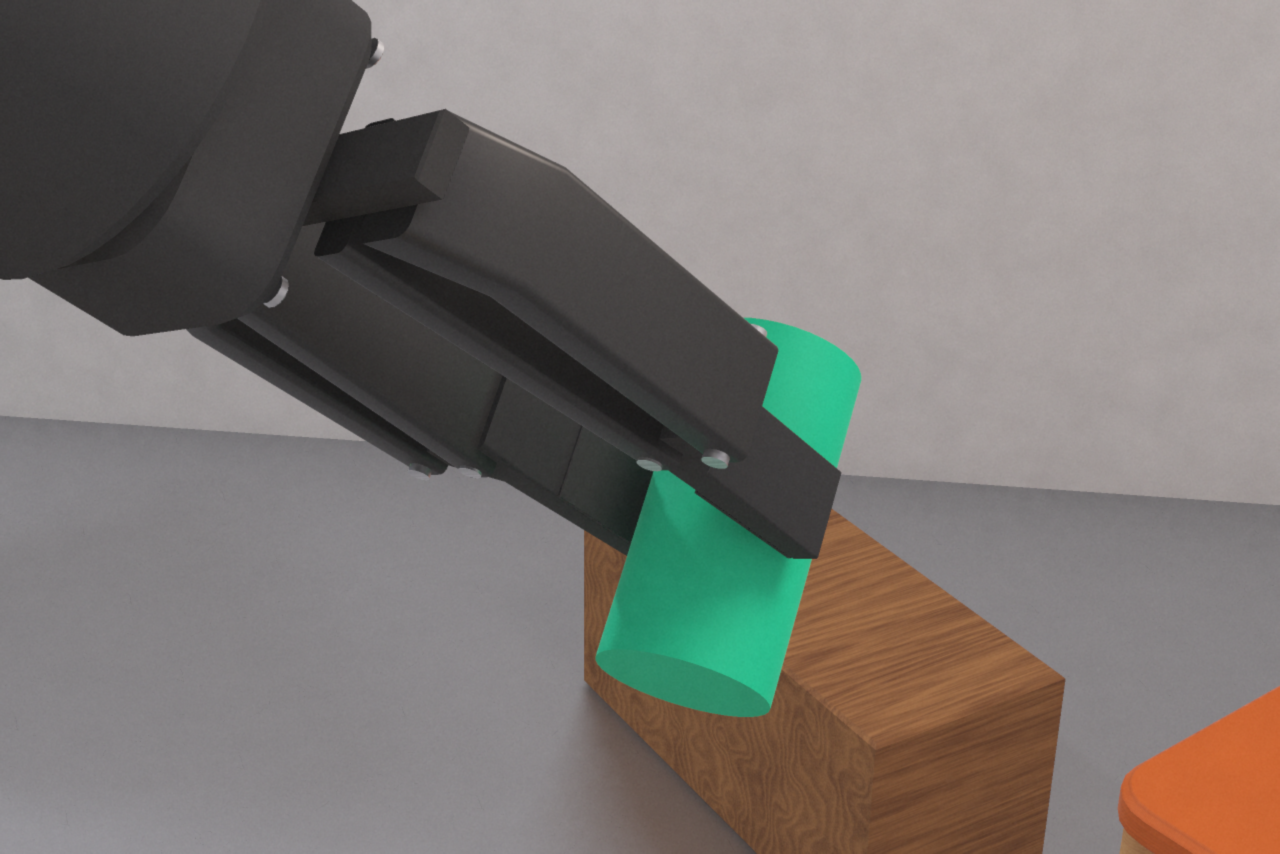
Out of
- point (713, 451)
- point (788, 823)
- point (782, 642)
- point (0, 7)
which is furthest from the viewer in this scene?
point (788, 823)

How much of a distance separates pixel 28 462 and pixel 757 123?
3.510 feet

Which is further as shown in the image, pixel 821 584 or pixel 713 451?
pixel 821 584

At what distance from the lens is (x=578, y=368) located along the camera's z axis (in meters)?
0.323

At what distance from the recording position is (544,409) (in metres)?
0.378

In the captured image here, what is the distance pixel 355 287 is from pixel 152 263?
6.9 centimetres

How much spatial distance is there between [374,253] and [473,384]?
7.2 cm

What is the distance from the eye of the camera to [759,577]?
14.48 inches

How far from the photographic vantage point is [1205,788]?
1.278 metres

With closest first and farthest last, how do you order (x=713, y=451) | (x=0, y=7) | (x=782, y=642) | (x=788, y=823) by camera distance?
(x=0, y=7) → (x=713, y=451) → (x=782, y=642) → (x=788, y=823)

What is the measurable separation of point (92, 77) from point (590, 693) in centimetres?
193.8

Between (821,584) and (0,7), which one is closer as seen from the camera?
(0,7)

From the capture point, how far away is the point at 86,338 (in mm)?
2674

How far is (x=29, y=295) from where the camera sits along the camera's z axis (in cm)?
265.5

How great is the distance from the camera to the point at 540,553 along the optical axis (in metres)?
2.430

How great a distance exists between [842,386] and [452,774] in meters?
1.701

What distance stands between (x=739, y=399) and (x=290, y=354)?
0.259 ft

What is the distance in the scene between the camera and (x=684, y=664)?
0.362 meters

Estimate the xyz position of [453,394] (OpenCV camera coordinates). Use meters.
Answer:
(-0.034, -0.006, 0.362)

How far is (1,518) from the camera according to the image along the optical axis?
2491 mm

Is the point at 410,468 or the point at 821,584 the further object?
the point at 821,584

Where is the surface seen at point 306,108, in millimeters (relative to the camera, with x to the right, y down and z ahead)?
(-49, -47, 291)

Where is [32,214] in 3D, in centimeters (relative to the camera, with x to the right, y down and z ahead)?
(-8.2, -2.9, 26.5)
